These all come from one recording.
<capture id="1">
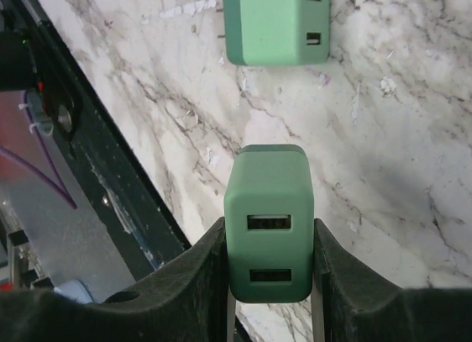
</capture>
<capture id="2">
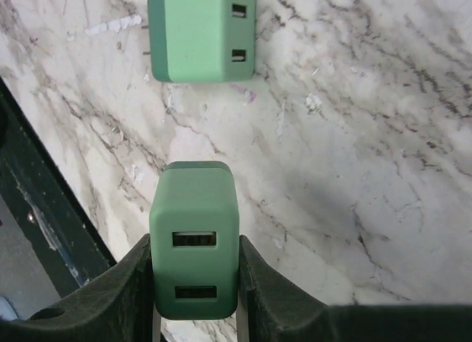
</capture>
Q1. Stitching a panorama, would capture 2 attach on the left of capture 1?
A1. No.

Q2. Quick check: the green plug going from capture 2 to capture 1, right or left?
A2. Right.

